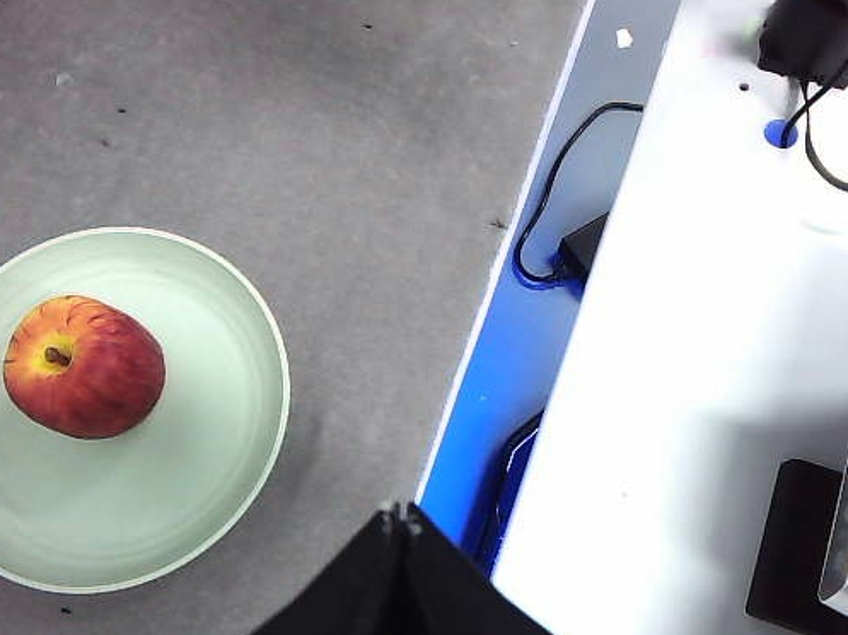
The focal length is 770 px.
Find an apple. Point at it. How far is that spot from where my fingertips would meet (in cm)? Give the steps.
Where the fingertips would meet: at (399, 529), depth ≈ 13.3 cm
Apple: at (82, 362), depth ≈ 36.0 cm
Forward = object depth - fingertip depth = 36.0 - 13.3 = 22.7 cm
Right of the fingertips ≈ -14.7 cm
Down from the fingertips ≈ -3.2 cm
Straight-line distance = sqrt(forward^2 + right^2 + down^2) = sqrt(22.7^2 + (-14.7)^2 + (-3.2)^2) = 27.2 cm
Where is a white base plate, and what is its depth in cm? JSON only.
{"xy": [753, 328], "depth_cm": 43.3}
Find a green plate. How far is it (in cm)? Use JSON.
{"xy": [58, 512], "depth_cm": 41.9}
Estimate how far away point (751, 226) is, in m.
0.449
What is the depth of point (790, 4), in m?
0.438
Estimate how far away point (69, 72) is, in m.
0.500
